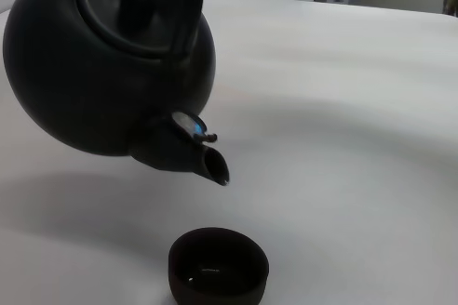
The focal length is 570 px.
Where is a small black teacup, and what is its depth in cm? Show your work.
Pixel: (218, 266)
Edge pixels: (168, 265), (268, 265)
Apparent size = 268 - 168 = 100 px
Real size ~ 5.1 cm
Depth = focal length * real size / apparent size = 570 * 5.1 / 100 = 29.1 cm
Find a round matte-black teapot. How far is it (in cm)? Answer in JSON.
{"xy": [109, 68], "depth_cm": 28.1}
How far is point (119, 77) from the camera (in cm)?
28.1
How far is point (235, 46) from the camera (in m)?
0.668
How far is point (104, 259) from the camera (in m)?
0.334
